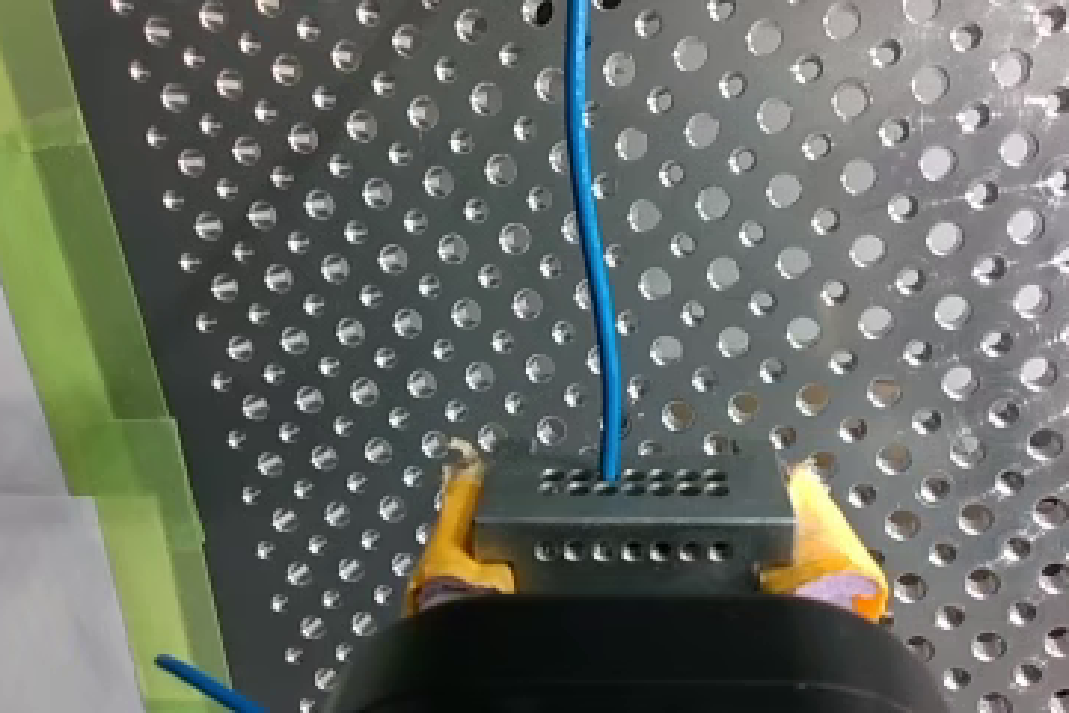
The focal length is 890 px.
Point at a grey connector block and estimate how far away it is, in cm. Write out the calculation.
Location: (678, 530)
Opposite edges: (476, 523), (790, 519)
Apparent span = √((790 - 476)² + (523 - 519)²) = 314 px
Real span ≈ 4.0 cm
Depth = focal length · real span / apparent span = 890 · 4.0 / 314 = 11.3 cm
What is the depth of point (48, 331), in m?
0.309
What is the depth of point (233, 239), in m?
0.286
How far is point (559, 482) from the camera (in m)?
0.121
